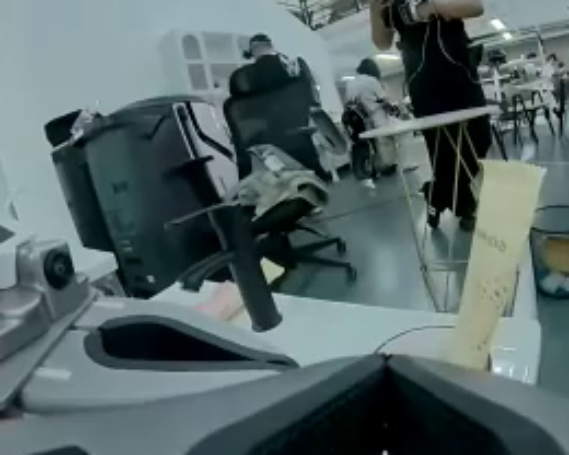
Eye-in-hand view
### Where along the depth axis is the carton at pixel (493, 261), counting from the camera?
0.15 meters

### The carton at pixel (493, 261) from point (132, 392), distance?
0.17 meters

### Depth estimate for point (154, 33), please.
2.75 meters

